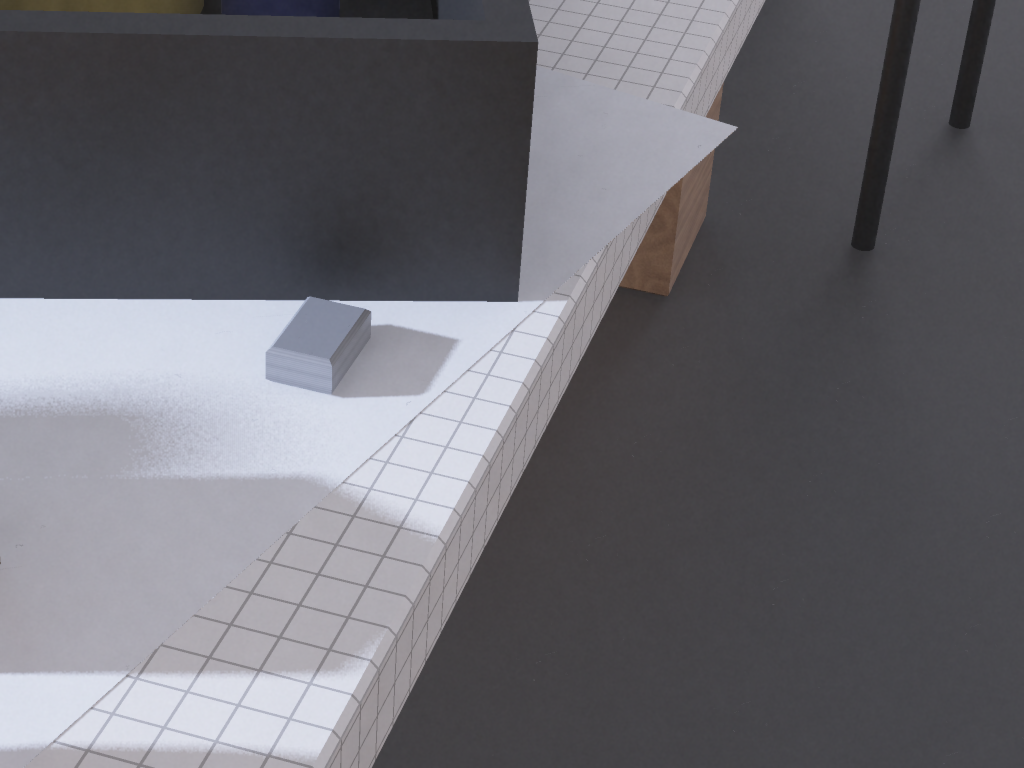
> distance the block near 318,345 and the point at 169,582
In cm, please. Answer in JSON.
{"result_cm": 8}
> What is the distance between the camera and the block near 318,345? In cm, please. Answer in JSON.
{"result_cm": 52}
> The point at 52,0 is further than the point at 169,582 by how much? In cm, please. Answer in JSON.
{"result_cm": 19}
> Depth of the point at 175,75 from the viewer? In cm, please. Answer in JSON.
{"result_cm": 51}
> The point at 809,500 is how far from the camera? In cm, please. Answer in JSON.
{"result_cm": 208}
